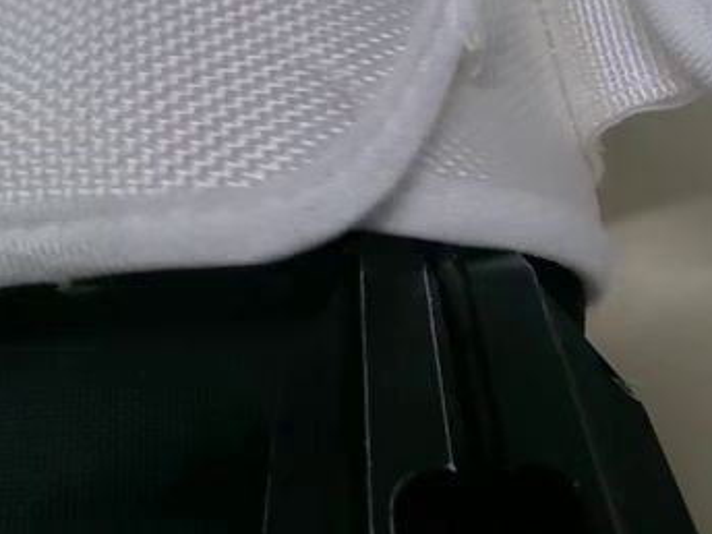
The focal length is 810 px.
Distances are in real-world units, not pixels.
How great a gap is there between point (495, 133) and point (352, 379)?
3.4 centimetres

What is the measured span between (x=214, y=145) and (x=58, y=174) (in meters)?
0.014

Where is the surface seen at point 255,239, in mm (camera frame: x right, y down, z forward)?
(-9, -2, 70)

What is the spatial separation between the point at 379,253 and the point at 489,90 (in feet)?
0.082

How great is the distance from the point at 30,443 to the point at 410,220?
0.141 feet

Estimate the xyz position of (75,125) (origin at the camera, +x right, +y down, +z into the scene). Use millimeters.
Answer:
(-25, -13, 72)

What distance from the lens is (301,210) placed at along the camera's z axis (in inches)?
2.78

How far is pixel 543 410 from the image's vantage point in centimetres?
6.1

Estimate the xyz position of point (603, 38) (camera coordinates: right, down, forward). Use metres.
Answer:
(0.031, -0.029, 0.102)

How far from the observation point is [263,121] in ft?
0.238

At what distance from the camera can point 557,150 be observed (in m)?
0.095

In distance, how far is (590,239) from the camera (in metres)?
0.094

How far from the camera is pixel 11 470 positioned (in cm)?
8.0

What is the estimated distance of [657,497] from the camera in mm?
62

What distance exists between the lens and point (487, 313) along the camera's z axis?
6.7cm

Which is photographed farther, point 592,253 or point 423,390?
point 592,253

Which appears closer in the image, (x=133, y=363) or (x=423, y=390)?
(x=423, y=390)

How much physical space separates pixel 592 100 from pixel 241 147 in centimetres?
5.5

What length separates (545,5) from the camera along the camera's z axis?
0.110m

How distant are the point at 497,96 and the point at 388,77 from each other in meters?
0.015
